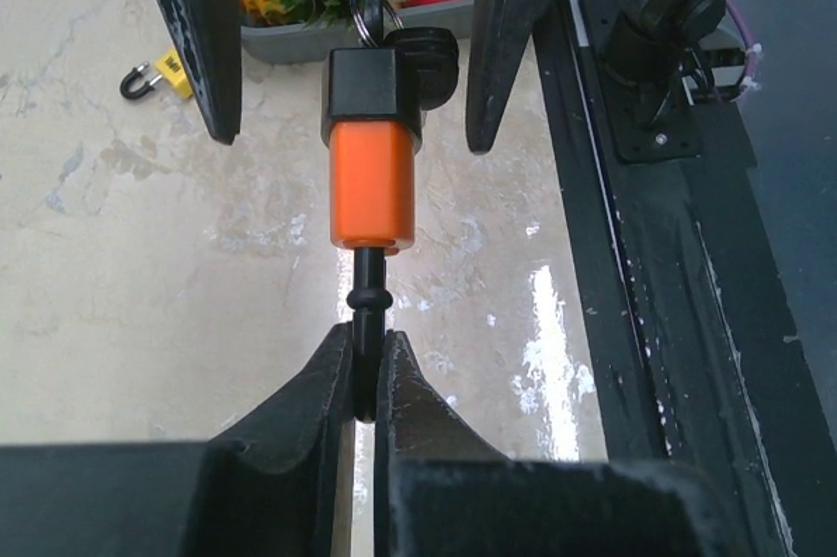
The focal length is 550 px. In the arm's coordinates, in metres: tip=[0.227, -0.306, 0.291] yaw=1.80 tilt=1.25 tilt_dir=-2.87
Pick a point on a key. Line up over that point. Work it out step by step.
Key: at (430, 47)
Going straight down, the gripper lands at: (370, 341)
Offset right in the image ≈ 0.021 m
Offset up in the image ≈ 0.062 m
Image right, in the arm's axes = (cos(yaw), sin(yaw)) = (cos(1.80), sin(1.80)) = (-0.227, 0.974)
Image up, in the arm's axes = (-sin(yaw), cos(yaw)) = (-0.974, -0.227)
Move = offset right × image right + offset up × image up = 0.021 × (-0.227, 0.974) + 0.062 × (-0.974, -0.227) = (-0.065, 0.006) m
Target = tip + move = (0.227, -0.306) + (-0.065, 0.006) = (0.162, -0.300) m
Distance to move = √((-0.065)² + 0.006²) = 0.065 m
Lined up already (within 0.02 m)? 0.065 ≥ 0.02, so no
